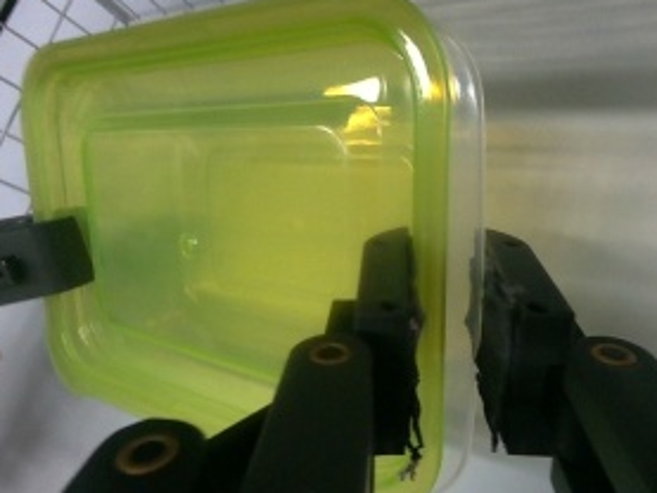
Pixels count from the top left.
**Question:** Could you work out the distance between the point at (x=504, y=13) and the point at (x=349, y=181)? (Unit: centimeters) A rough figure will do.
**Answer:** Roughly 10 cm.

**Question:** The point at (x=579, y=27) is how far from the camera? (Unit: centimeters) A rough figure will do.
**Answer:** The depth is 16 cm.

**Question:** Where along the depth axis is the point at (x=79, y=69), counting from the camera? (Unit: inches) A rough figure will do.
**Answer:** Roughly 8 in from the viewpoint.

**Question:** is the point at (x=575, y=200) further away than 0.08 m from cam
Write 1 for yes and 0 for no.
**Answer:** 1

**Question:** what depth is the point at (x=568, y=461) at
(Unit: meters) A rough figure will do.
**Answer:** It's 0.07 m away.

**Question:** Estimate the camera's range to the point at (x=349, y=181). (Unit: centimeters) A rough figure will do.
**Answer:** Its depth is about 14 cm.

